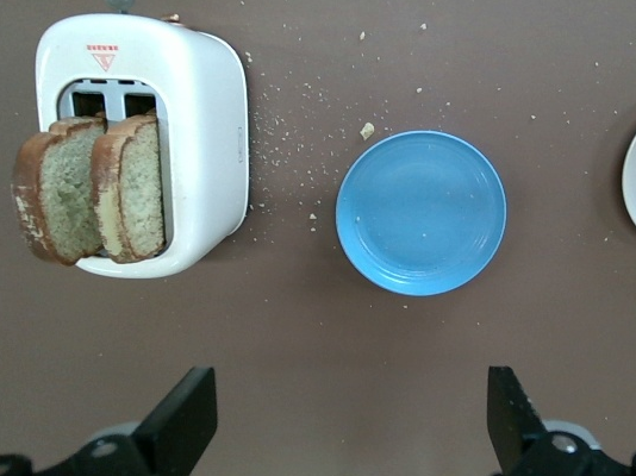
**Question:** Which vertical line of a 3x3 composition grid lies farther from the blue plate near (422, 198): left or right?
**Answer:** left

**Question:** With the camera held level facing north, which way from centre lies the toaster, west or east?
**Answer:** west

